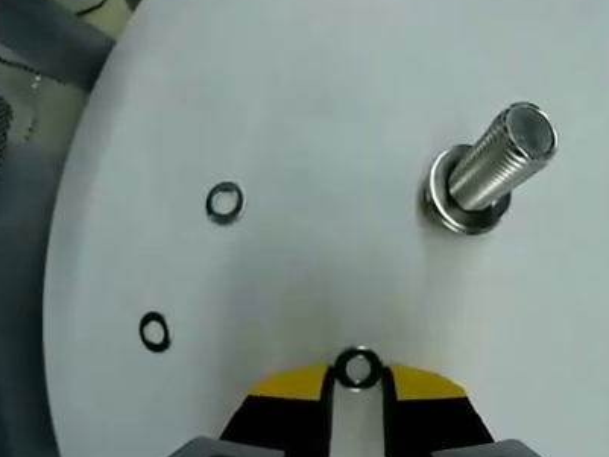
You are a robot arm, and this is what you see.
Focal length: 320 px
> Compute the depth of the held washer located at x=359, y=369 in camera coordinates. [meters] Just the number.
0.119
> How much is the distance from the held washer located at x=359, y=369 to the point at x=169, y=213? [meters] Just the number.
0.110
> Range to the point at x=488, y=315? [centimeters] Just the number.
11.6
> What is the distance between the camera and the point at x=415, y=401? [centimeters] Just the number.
7.5
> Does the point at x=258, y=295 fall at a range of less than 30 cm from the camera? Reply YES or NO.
YES.
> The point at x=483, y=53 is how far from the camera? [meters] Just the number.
0.141
